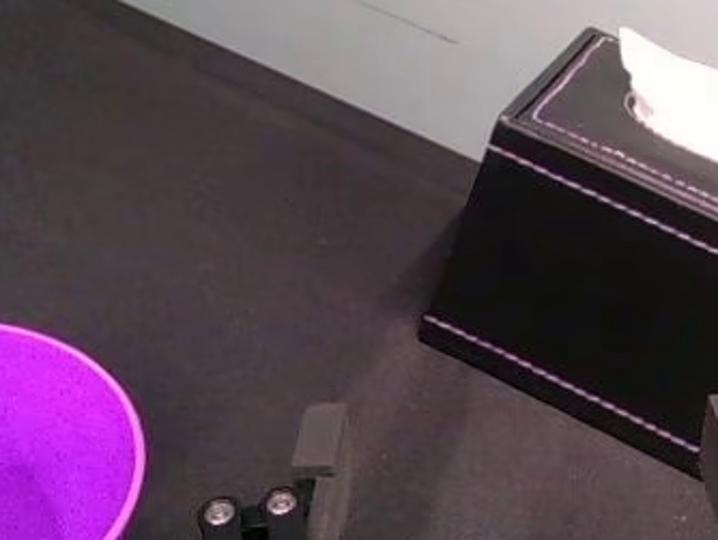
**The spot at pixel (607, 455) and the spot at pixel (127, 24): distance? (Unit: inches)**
approx. 13.0 inches

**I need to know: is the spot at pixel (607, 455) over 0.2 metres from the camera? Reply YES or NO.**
YES

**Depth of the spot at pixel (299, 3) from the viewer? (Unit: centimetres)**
approx. 73.5 centimetres

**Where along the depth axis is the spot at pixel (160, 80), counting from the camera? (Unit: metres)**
approx. 0.423 metres

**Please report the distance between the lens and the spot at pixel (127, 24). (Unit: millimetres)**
approx. 461 millimetres

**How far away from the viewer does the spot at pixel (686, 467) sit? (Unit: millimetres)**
approx. 289 millimetres

